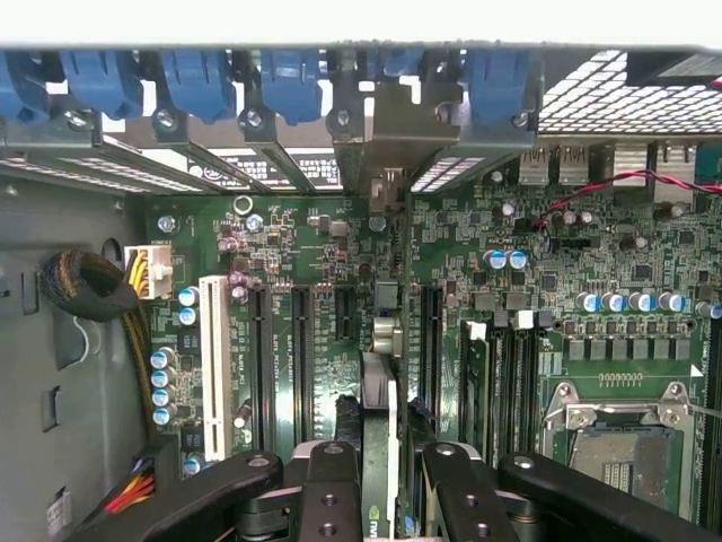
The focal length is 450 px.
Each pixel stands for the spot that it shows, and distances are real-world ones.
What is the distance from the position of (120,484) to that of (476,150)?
0.633ft

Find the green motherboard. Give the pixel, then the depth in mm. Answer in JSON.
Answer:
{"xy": [542, 259], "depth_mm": 213}

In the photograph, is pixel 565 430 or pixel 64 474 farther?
pixel 565 430

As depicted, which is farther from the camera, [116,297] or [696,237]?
[696,237]

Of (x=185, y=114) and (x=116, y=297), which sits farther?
(x=116, y=297)

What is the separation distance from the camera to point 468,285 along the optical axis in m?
0.214

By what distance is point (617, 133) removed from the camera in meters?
0.172

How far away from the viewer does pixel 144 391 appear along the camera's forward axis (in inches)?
8.33

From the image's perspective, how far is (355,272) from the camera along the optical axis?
21.3 cm

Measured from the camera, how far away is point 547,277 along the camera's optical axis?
0.214m

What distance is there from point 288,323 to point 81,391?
0.088 metres

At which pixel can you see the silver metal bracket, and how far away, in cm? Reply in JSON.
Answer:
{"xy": [408, 127], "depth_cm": 10.1}

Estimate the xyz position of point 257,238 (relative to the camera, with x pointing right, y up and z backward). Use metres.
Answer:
(-0.049, 0.018, -0.211)

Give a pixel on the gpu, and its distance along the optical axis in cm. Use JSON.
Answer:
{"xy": [379, 445], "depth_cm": 13.8}

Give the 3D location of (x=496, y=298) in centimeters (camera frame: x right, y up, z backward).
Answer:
(6.6, -1.1, -21.4)

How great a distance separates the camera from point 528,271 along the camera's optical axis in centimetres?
21.4

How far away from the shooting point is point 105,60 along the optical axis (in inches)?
3.41

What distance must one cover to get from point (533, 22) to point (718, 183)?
0.209 meters

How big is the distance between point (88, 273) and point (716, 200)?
0.918 feet

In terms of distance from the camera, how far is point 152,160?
0.423ft
